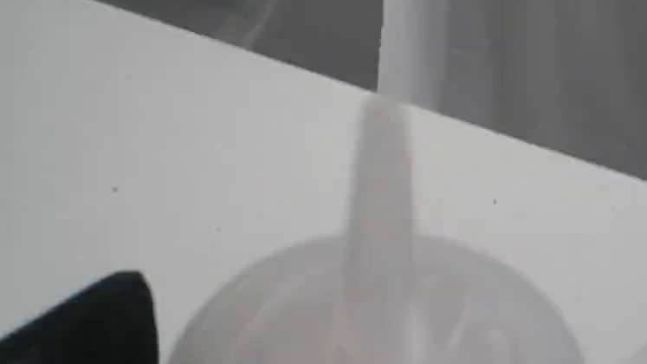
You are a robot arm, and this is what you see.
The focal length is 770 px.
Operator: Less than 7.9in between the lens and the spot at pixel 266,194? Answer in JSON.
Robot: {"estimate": false}
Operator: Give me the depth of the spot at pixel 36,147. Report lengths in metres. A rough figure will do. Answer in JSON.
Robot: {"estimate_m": 0.42}
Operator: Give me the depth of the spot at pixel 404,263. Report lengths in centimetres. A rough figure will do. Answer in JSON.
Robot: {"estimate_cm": 35}
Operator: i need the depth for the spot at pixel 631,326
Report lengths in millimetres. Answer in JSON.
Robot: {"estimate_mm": 318}
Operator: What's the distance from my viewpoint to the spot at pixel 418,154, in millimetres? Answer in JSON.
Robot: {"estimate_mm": 415}
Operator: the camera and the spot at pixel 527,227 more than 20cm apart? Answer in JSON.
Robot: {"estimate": true}
